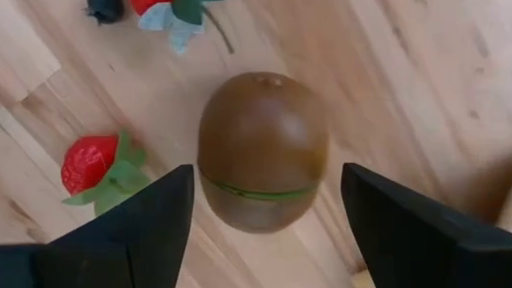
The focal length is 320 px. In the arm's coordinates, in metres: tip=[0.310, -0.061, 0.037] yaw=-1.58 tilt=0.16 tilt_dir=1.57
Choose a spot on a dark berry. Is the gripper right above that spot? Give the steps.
Dark berry: pixel (104, 3)
Where the gripper would land: (271, 177)
Error right in the picture ≈ -0.071 m
Error up in the picture ≈ 0.055 m
Picture right, in the arm's axes = (cos(yaw), sin(yaw)) = (cos(-1.58), sin(-1.58)) = (-0.009, -1.000)
Picture up, in the arm's axes = (-sin(yaw), cos(yaw)) = (1.000, -0.009)
Move = error right * picture right + error up * picture up = -0.071 * (-0.009, -1.000) + 0.055 * (1.000, -0.009) = (0.056, 0.071) m
Goal = tip + move = (0.310, -0.061) + (0.056, 0.071) = (0.366, 0.010) m
Distance to move = sqrt(0.056^2 + 0.071^2) = 0.090 m
Lined up (within 0.02 m)? 0.090 >= 0.02, so no
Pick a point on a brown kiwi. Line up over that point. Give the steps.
Brown kiwi: pixel (263, 150)
Where the gripper would land: (271, 177)
Error right in the picture ≈ -0.003 m
Error up in the picture ≈ 0.009 m
Picture right, in the arm's axes = (cos(yaw), sin(yaw)) = (cos(-1.58), sin(-1.58)) = (-0.009, -1.000)
Picture up, in the arm's axes = (-sin(yaw), cos(yaw)) = (1.000, -0.009)
Move = error right * picture right + error up * picture up = -0.003 * (-0.009, -1.000) + 0.009 * (1.000, -0.009) = (0.009, 0.003) m
Goal = tip + move = (0.310, -0.061) + (0.009, 0.003) = (0.319, -0.058) m
Distance to move = sqrt(0.009^2 + 0.003^2) = 0.009 m
Lined up to begin with (within 0.02 m)? 0.009 < 0.02, so yes
